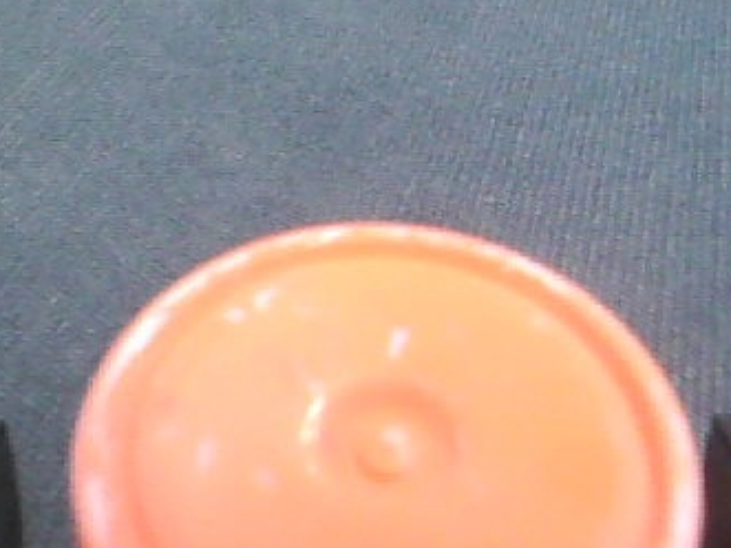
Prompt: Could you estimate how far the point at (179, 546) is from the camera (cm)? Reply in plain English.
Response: Along the camera's viewing axis, the point at (179, 546) is 8.0 centimeters out.

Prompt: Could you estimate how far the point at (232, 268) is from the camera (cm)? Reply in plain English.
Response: Along the camera's viewing axis, the point at (232, 268) is 9.8 centimeters out.

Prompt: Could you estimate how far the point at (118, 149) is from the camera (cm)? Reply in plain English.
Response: Along the camera's viewing axis, the point at (118, 149) is 19.9 centimeters out.

